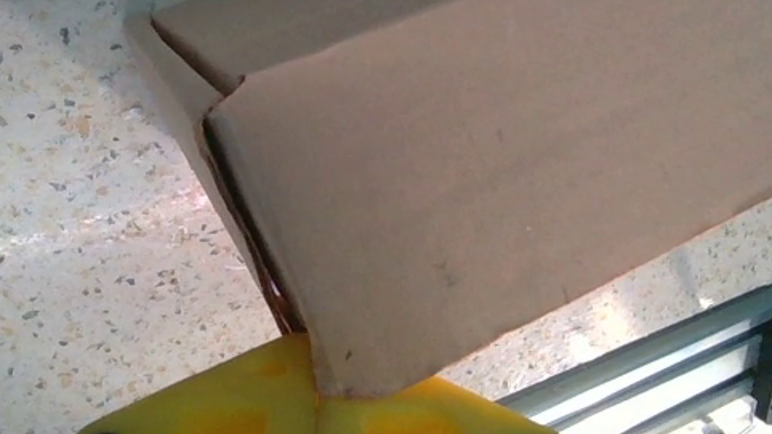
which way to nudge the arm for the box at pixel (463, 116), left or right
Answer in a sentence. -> Measured against the claw, the box lies right.
